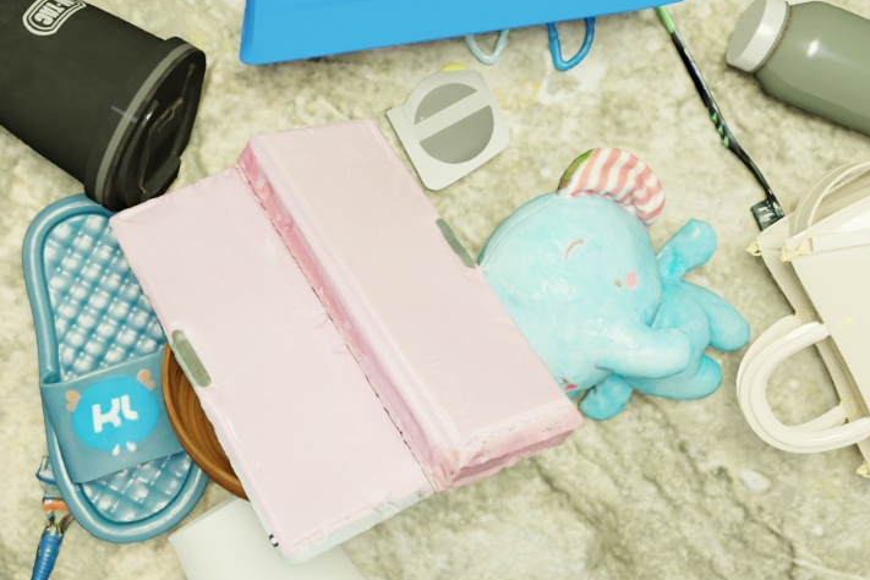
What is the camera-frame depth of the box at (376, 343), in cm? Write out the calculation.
Opposite edges: (257, 134), (442, 490)
Physical size across the line of sight: about 21.4 cm
Size in pixels = sqrt((442 - 257)^2 + (490 - 134)^2) = 401 px
Focal length: about 1120 px
Distance = focal length * physical size / size in pixels = 1120 * 21.4 / 401 = 59.8 cm
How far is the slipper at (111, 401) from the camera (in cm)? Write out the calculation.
Opposite edges: (49, 204), (146, 540)
Physical size across the line of sight: about 21.0 cm
Size in pixels = sqrt((146 - 49)^2 + (540 - 204)^2) = 350 px
Distance = focal length * physical size / size in pixels = 1120 * 21.0 / 350 = 67.2 cm
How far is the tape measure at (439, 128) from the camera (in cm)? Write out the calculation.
Opposite edges: (425, 77), (475, 170)
Physical size across the line of sight: about 6.4 cm
Size in pixels = sqrt((475 - 425)^2 + (170 - 77)^2) = 106 px
Distance = focal length * physical size / size in pixels = 1120 * 6.4 / 106 = 67.6 cm
